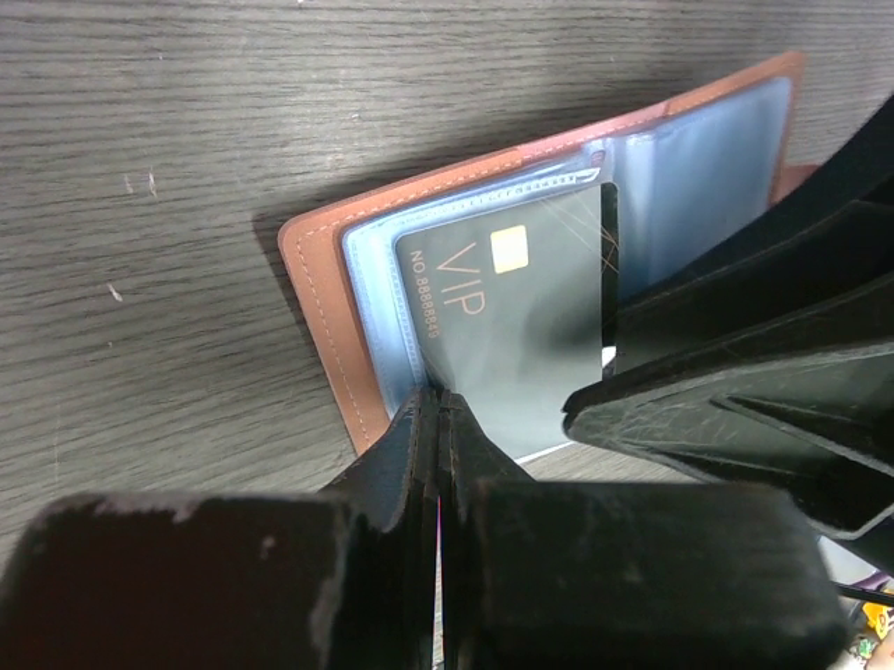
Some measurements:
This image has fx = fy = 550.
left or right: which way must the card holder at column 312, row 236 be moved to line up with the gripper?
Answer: Right.
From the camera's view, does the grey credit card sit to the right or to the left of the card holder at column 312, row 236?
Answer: Right.
